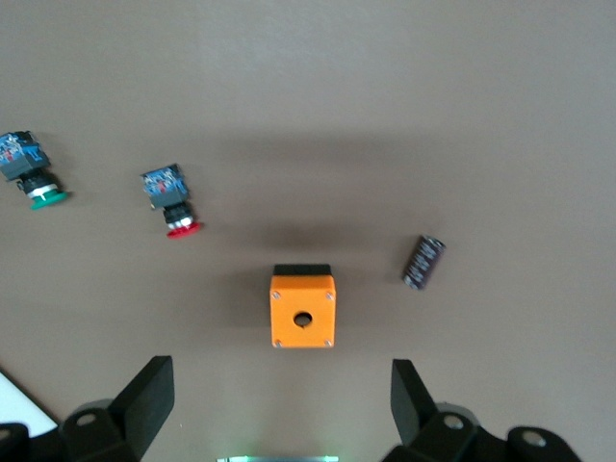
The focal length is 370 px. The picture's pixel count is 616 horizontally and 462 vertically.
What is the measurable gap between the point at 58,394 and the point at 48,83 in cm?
43.1

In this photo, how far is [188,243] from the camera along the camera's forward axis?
452 millimetres

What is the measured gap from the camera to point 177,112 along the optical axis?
39.3 centimetres

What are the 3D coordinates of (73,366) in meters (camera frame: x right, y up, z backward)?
(-0.332, -0.188, -0.518)

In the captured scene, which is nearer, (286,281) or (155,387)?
(155,387)

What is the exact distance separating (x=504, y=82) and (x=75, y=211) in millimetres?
501

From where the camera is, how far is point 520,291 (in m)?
0.49

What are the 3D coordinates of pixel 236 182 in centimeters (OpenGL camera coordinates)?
(-8.4, 5.7, -42.5)

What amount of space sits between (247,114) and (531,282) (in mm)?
418

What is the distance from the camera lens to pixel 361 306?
0.49 m

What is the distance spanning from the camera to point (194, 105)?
0.39m

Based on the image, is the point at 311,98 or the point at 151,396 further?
the point at 311,98

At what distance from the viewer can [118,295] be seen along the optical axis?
0.48 meters

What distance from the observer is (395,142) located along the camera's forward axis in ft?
1.35

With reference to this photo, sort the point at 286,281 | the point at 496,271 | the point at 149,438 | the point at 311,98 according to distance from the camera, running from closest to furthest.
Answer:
1. the point at 149,438
2. the point at 311,98
3. the point at 286,281
4. the point at 496,271

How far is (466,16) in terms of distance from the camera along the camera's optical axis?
367mm

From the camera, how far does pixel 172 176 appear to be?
1.292 feet

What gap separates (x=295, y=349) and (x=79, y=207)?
32.6 cm

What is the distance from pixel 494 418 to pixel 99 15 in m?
0.74

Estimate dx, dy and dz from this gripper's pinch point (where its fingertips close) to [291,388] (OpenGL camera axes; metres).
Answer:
(-0.018, -0.170, -0.382)

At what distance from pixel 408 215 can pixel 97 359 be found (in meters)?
0.46

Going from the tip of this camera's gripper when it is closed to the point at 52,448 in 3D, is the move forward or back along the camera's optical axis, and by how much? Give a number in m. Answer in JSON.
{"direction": "back", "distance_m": 0.061}

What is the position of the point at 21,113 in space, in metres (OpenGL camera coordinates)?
(-0.304, 0.126, -0.388)

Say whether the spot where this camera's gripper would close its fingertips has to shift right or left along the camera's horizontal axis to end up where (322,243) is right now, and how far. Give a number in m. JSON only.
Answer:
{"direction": "right", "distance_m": 0.026}

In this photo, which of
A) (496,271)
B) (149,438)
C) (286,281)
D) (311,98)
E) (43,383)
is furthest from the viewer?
(43,383)

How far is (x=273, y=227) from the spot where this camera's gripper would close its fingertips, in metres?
0.29
